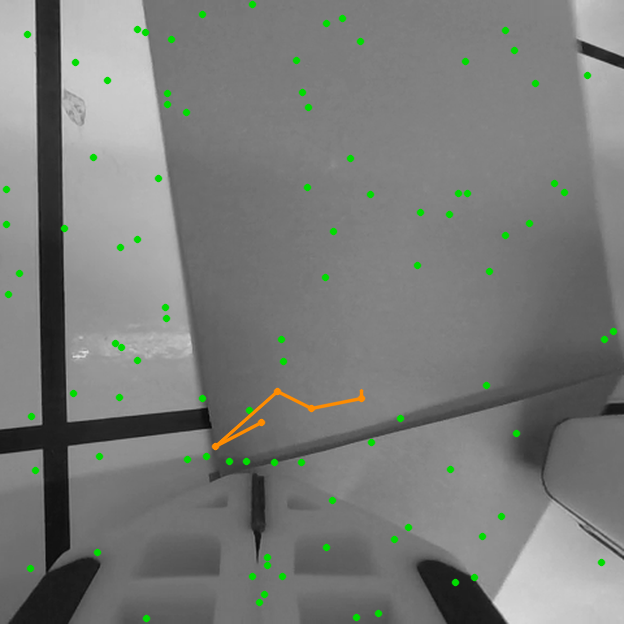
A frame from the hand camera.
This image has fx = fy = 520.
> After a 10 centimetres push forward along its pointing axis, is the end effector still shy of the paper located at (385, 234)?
No
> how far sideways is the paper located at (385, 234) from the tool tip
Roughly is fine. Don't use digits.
Three centimetres to the right
